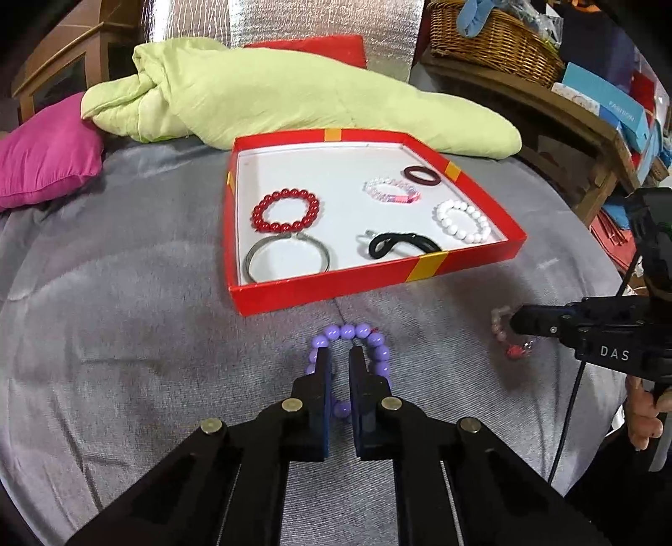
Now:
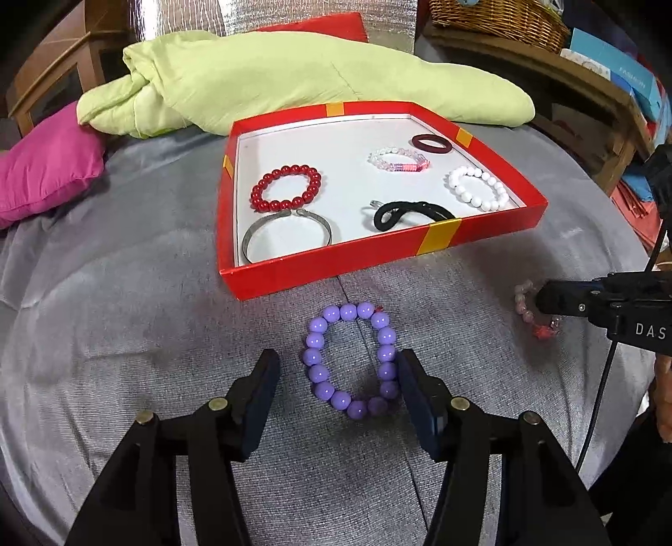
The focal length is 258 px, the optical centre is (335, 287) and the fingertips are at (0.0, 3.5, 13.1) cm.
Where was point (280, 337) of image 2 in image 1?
[282, 352]
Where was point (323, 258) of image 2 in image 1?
[322, 282]
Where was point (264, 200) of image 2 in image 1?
[265, 221]
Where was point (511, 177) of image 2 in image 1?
[494, 212]
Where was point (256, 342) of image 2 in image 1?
[260, 355]
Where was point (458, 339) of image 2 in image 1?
[441, 358]
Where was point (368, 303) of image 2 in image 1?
[365, 324]
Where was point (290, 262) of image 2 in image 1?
[292, 284]
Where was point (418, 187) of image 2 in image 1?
[408, 218]
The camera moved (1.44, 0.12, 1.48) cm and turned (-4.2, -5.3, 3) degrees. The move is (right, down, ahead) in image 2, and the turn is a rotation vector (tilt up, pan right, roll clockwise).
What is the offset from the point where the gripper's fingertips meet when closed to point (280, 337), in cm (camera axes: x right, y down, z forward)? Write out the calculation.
Same point in image 1: (282, 352)
Lens distortion: small
Corrected for the turn = (282, 352) rotated by (4.2, 5.3, -3) degrees = (310, 333)
Disparity in x = 310 − 280 = 30 px
Pixels from centre = 310 − 335 = -25 px
Depth = (focal length × move right − pixels from centre × move ahead) / disparity = (258 × 1.44 − (-25) × 1.48) / 30 = (371.52 − (-37)) / 30 = 408.52 / 30 = 13.6 cm
Right of the camera = (x − centre x) × depth / focal length = (280 − 335) × 13.6 / 258 = -2.9 cm
Down from the camera = (y − centre y) × depth / focal length = (337 − 287) × 13.6 / 258 = 2.6 cm
Offset = (right, down, depth) − fingertips = (-2.9, 2.6, 13.6) − (0.0, 3.5, 13.1) = (-2.9, -0.9, 0.5) cm
Would the fingertips close on that exact spot? maybe
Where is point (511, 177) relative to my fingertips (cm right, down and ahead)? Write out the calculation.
Same point in image 1: (494, 212)
Lens distortion: too large to triangulate
Depth ≈ 19.7 cm
Right of the camera ≈ 17.7 cm
Down from the camera ≈ -11.1 cm
Offset = (right, down, depth) − fingertips = (17.7, -11.1, 19.7) − (0.0, 3.5, 13.1) = (17.7, -14.6, 6.6) cm
Would the fingertips close on that exact spot? no
